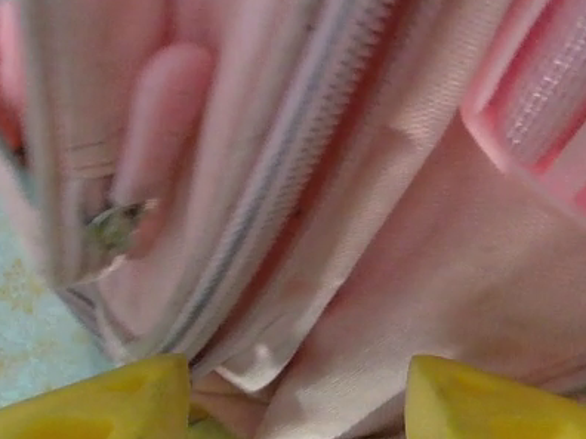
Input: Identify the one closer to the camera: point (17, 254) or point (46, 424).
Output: point (46, 424)
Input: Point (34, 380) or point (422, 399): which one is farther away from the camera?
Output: point (34, 380)
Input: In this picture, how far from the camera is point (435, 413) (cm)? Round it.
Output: 8 centimeters
